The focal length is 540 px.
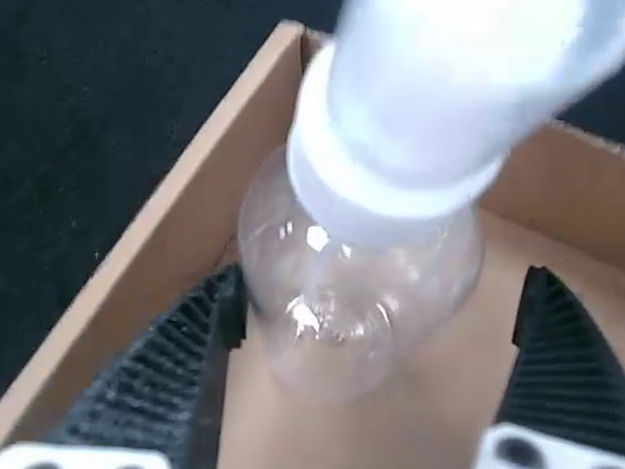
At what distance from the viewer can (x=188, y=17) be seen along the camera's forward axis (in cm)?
22.1

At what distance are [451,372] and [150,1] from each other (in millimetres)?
188

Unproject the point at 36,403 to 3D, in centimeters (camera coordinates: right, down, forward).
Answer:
(-5.7, 3.4, 11.2)

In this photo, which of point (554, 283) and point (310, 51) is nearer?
point (554, 283)

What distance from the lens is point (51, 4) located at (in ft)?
0.728

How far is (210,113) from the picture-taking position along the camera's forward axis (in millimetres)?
201

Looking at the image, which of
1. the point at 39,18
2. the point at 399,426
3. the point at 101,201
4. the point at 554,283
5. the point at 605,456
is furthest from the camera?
the point at 39,18

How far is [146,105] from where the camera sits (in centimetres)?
20.1

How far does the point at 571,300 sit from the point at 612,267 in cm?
8.2

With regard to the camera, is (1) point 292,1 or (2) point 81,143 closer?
(2) point 81,143

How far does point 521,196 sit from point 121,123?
14.6 cm

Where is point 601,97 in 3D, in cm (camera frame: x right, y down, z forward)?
(11.6, -5.5, 21.4)

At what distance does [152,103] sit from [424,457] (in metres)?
0.153

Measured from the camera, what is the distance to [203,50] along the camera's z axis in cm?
21.3

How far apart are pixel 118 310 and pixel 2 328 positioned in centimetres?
6.5

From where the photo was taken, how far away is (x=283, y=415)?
163mm

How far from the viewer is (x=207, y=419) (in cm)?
8.9

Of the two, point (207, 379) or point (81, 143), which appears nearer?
point (207, 379)

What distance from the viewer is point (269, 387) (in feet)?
0.543

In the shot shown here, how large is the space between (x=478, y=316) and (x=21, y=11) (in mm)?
216

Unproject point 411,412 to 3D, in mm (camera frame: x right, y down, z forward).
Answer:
(29, 53, 162)

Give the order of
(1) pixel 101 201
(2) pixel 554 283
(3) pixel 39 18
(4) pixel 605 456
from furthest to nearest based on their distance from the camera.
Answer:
1. (3) pixel 39 18
2. (1) pixel 101 201
3. (2) pixel 554 283
4. (4) pixel 605 456

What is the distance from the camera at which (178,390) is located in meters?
0.085
